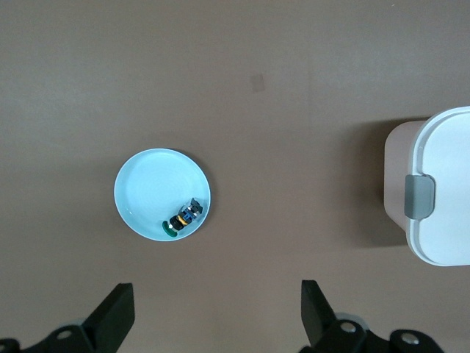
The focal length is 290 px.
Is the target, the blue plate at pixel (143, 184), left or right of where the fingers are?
left
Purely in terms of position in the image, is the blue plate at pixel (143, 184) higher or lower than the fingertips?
higher
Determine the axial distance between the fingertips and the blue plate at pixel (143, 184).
approximately 15.5 inches
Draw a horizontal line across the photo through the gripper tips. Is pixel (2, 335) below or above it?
below
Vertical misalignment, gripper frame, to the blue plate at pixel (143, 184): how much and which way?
up 0.7 inches
